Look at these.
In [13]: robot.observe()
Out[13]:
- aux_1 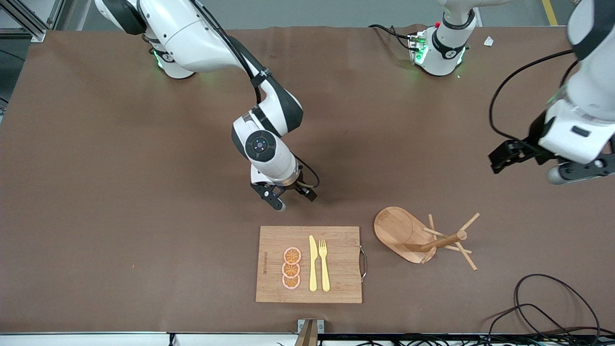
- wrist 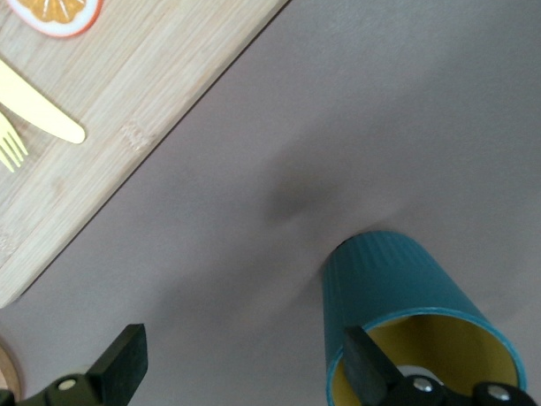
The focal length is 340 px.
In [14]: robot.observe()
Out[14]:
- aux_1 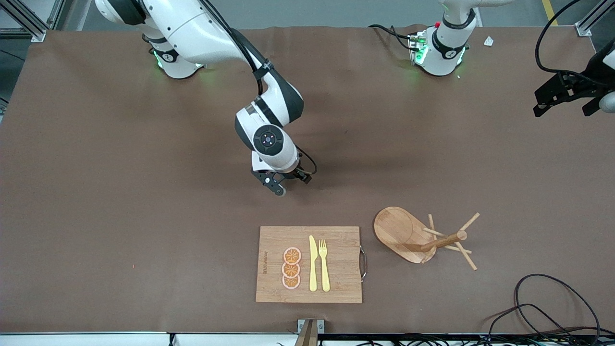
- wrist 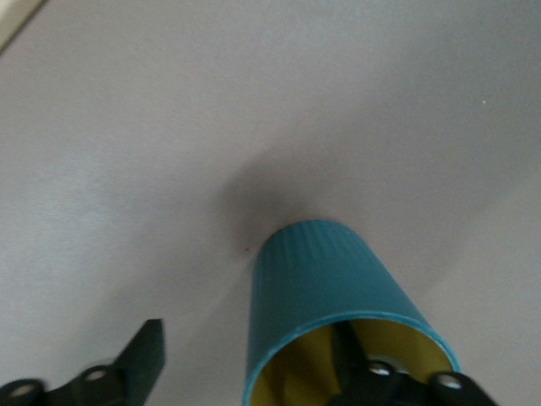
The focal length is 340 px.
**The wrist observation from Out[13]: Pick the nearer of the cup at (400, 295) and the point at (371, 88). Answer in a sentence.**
The cup at (400, 295) is nearer.

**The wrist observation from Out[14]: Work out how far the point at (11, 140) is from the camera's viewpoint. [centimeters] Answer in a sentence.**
I'd say 18.2 cm.

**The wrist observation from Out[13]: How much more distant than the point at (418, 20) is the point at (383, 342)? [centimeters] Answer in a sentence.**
That's about 3.5 cm.

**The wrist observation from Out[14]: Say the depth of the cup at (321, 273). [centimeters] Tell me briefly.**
Roughly 14.6 cm.

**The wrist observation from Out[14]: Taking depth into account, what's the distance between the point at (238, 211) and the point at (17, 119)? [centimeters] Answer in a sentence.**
My estimate is 12.7 cm.

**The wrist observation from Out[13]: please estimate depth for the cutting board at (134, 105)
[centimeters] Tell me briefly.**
About 20.1 cm.

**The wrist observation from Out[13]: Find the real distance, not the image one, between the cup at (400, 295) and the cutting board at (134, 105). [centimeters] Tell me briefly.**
Around 17.7 cm.

